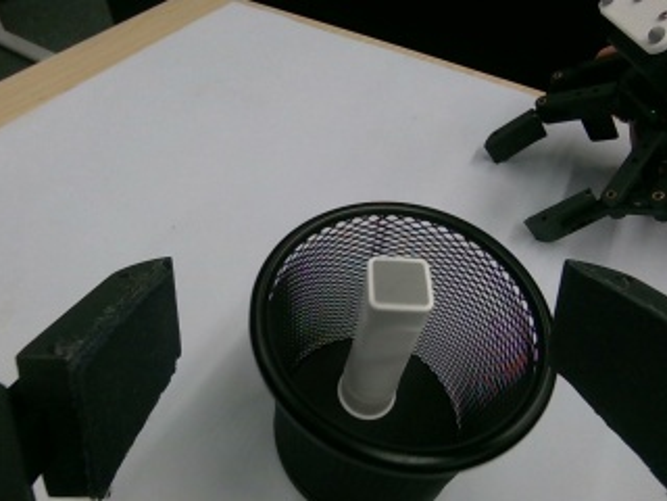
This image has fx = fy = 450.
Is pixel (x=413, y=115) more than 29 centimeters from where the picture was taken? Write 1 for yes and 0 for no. 1
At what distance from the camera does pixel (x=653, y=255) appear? Estimated at 28.8 centimeters.
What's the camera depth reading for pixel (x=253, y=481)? Its depth is about 19.1 centimeters.
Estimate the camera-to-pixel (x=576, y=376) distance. 9.0 centimeters.
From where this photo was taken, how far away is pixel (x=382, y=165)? 33.0 centimeters, roughly.
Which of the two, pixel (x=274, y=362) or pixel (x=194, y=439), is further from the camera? Pixel (x=194, y=439) is further.
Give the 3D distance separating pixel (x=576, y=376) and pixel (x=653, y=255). 25.3 centimeters
